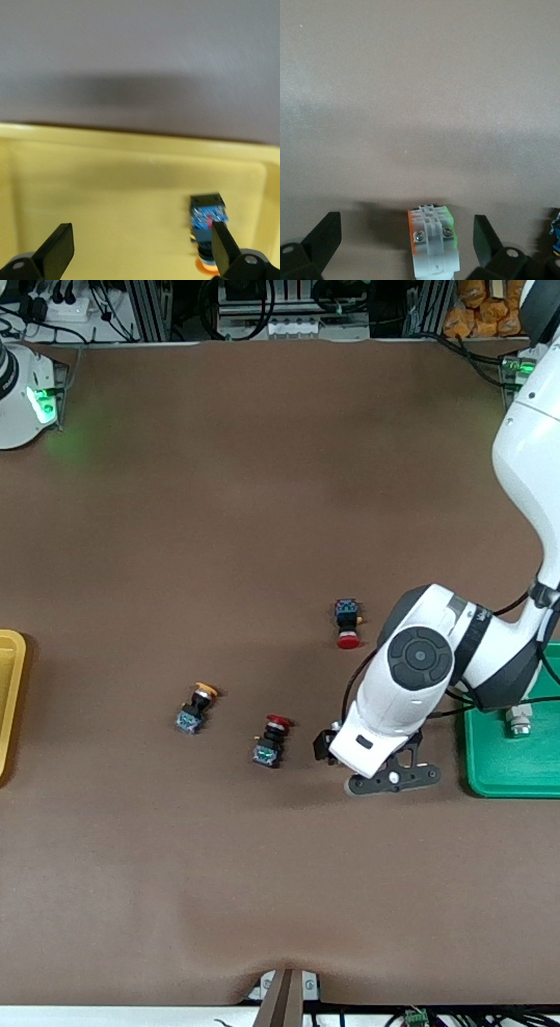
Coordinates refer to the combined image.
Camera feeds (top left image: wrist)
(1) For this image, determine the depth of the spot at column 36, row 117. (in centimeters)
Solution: About 25.5 centimeters.
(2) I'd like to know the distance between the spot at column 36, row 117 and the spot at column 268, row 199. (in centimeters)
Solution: About 25.6 centimeters.
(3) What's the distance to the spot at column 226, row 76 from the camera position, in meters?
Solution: About 0.215 meters.
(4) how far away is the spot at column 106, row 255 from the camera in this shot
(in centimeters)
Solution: About 28.8 centimeters.
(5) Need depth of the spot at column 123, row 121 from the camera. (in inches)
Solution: About 9.5 inches.
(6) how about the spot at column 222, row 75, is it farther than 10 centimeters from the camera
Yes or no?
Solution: Yes.
